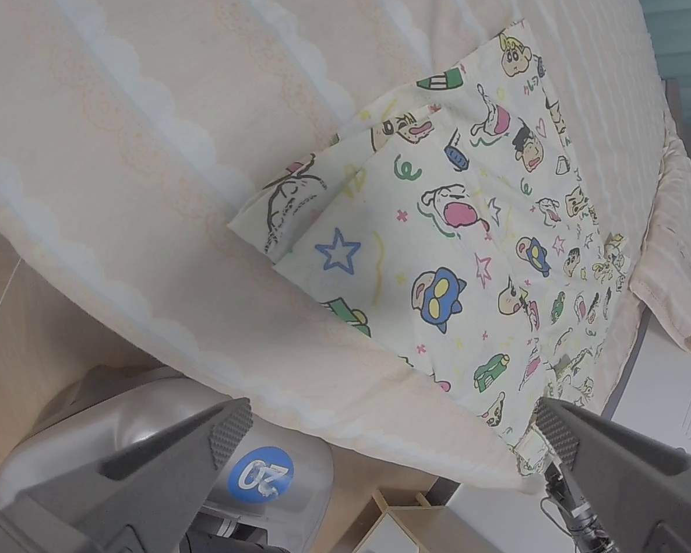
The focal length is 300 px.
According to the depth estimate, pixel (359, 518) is 88 centimeters from the camera.
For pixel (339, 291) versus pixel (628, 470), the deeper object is pixel (339, 291).
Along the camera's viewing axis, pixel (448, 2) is 17 centimeters out.
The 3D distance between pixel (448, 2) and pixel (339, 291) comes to 23 centimeters.
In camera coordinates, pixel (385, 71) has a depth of 16 centimeters.
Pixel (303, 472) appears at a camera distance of 43 centimeters.
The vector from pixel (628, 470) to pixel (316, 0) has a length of 23 centimeters.
